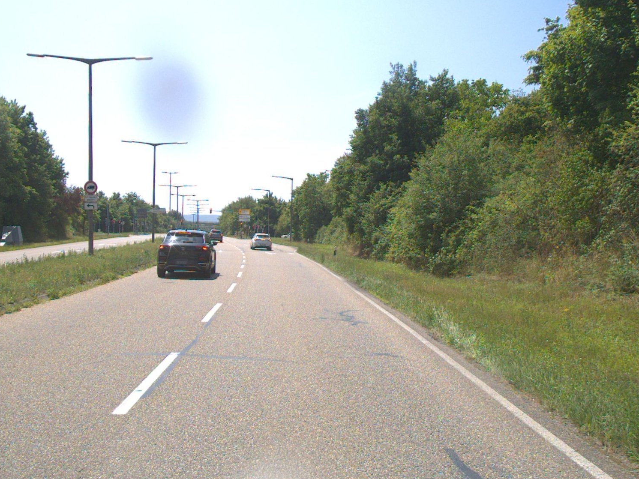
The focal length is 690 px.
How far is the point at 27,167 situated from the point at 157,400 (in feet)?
222

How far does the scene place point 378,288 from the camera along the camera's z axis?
1921 centimetres

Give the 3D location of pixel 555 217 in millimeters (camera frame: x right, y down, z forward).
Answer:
(7780, -691, 23105)

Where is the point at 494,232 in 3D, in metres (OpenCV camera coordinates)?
(6.21, -0.24, 24.83)

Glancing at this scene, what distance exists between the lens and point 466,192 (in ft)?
95.9

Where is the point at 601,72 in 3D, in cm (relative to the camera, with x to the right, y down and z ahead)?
(828, -468, 2061)

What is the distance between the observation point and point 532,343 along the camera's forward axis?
9.43 m

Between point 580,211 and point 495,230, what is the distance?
5.28 metres

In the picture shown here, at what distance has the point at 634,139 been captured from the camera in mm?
20051

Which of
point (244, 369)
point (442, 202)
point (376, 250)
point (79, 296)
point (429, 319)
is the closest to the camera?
point (244, 369)

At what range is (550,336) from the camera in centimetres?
1053

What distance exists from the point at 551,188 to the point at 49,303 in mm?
15849

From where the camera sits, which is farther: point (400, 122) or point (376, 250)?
point (400, 122)

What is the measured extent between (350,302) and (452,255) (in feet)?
41.0

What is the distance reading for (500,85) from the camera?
42.7 meters

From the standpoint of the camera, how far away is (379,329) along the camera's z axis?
11748 millimetres

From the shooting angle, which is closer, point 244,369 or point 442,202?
point 244,369

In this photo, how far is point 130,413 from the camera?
19.4ft

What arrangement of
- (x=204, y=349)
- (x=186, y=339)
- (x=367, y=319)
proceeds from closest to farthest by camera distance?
(x=204, y=349) → (x=186, y=339) → (x=367, y=319)

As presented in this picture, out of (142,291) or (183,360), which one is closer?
(183,360)

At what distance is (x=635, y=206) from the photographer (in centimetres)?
1782

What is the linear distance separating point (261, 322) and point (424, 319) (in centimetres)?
289

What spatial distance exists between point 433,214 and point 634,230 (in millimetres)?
11476
